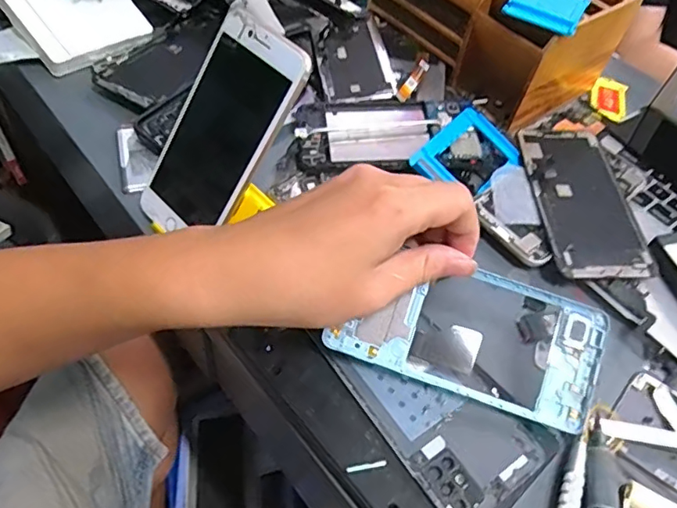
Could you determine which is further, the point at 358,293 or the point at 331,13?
the point at 331,13

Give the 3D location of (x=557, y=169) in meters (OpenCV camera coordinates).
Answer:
(0.179, -0.069, 0.432)

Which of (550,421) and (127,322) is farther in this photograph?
(550,421)

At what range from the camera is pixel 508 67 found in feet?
1.517

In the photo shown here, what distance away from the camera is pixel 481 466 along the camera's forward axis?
290 millimetres

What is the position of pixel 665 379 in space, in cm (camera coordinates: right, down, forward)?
(21.9, 8.4, 35.5)

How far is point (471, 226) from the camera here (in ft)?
0.969

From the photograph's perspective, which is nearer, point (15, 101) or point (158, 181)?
point (158, 181)

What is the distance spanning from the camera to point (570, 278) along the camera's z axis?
15.02 inches

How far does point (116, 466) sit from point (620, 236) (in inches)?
18.95

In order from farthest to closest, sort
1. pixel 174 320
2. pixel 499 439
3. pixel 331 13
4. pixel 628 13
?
1. pixel 331 13
2. pixel 628 13
3. pixel 499 439
4. pixel 174 320

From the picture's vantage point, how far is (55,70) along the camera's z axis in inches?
18.31

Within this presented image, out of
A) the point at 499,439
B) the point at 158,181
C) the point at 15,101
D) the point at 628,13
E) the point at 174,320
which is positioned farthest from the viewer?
the point at 15,101

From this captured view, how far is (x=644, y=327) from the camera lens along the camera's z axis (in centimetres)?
36.2

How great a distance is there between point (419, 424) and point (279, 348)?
0.306 feet

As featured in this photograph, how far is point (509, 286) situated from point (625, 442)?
117 mm

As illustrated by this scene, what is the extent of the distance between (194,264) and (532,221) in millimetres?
267

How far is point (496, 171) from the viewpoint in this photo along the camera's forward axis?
0.438 meters

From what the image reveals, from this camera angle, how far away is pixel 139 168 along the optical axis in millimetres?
417

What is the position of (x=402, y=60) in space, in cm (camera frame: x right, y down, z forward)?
(6.2, -18.5, 50.5)

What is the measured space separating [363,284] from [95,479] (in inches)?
14.32

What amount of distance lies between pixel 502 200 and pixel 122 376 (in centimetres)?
40.0

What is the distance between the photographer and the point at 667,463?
31.3cm
